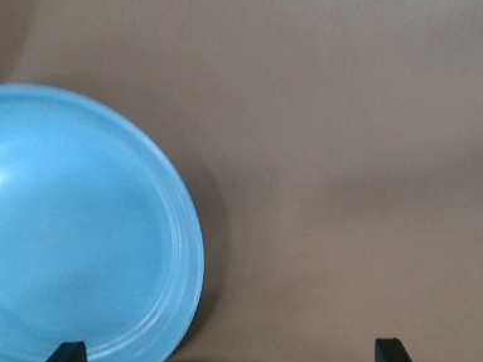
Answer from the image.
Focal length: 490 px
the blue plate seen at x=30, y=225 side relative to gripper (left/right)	Left
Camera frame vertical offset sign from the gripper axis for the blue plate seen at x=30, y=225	Up
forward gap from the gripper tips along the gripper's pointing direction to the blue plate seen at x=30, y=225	14 cm
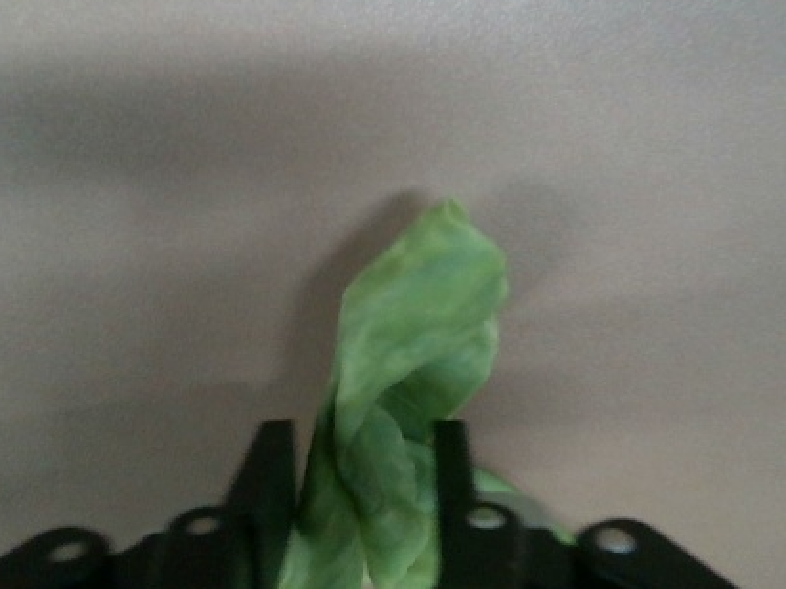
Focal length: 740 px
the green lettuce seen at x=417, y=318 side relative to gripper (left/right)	Right
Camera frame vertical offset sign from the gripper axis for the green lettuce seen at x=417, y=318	Up
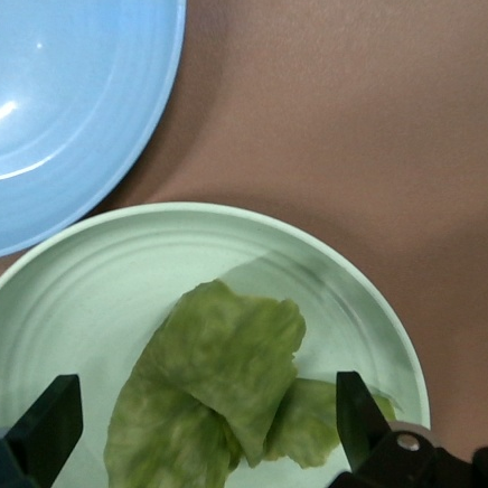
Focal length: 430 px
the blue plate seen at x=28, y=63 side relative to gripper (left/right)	Left
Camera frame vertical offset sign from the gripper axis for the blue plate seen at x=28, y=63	Up
